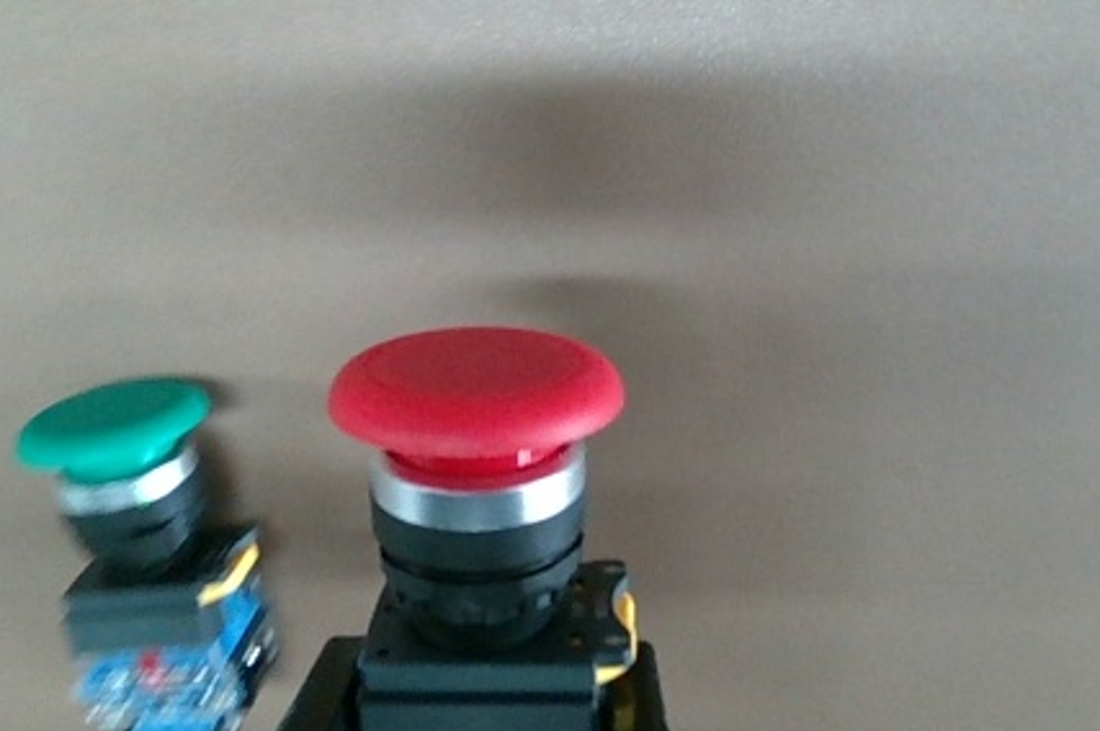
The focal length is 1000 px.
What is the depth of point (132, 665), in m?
0.22
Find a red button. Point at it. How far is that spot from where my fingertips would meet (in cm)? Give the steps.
Where the fingertips would meet: at (494, 701), depth ≈ 16.4 cm
Red button: at (464, 400), depth ≈ 12.6 cm
Forward = object depth − fingertip depth = 12.6 − 16.4 = -3.8 cm
Right of the fingertips ≈ -0.1 cm
Down from the fingertips ≈ -5.2 cm
Distance = √(forward² + right² + down²) = √((-3.8)² + (-0.1)² + (-5.2)²) = 6.4 cm
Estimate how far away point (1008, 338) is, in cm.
21.5
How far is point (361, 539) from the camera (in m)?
0.24
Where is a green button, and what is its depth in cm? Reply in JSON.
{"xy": [117, 431], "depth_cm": 20.3}
